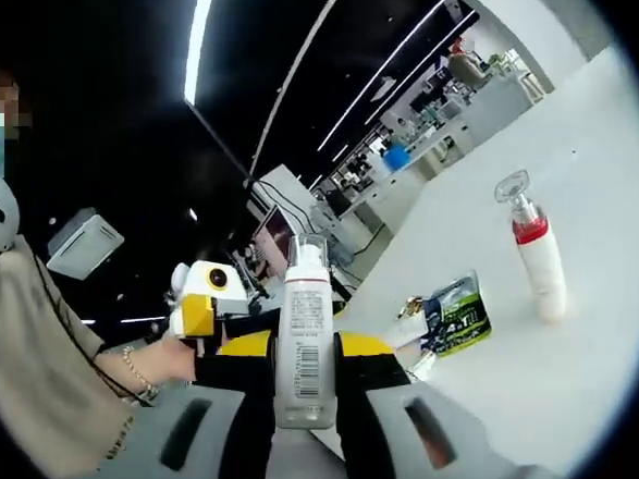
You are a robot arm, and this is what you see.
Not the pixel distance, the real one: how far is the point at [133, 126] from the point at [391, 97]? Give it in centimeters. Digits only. 524
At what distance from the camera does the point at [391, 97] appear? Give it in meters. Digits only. 4.54
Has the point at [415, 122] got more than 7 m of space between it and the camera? No.
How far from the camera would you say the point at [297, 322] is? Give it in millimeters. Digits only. 108
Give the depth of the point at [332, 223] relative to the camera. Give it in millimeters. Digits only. 3952
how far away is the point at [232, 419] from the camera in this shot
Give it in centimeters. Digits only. 5
